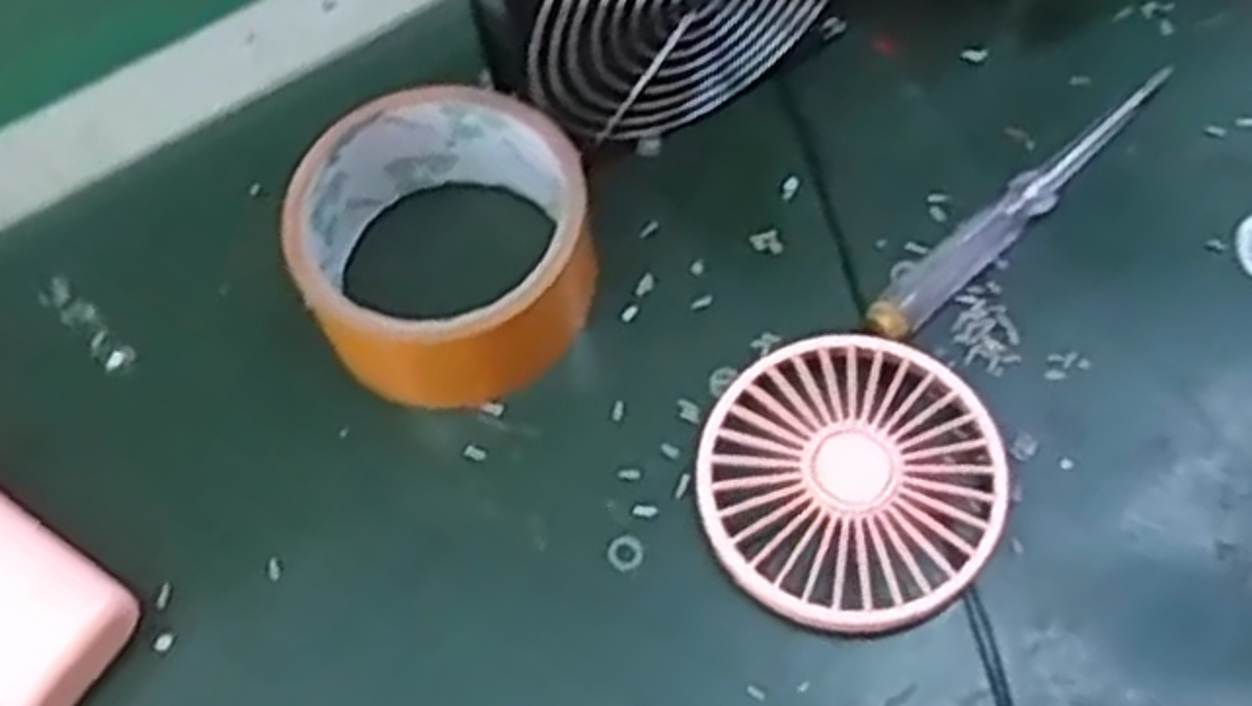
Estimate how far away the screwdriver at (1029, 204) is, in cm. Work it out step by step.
Opposite edges: (875, 332), (1167, 66)
Real size across the line of sight ≈ 12.8 cm
Size in the image = √((1167 - 875)² + (332 - 66)²) = 395 px
Focal length ≈ 1340 px
Depth = focal length × real size / size in the image = 1340 × 12.8 / 395 = 43.4 cm
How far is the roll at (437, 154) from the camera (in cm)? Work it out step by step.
Opposite edges: (439, 85), (439, 409)
Real size across the line of sight ≈ 10.1 cm
Size in the image = 409 - 85 = 324 px
Depth = focal length × real size / size in the image = 1340 × 10.1 / 324 = 41.8 cm
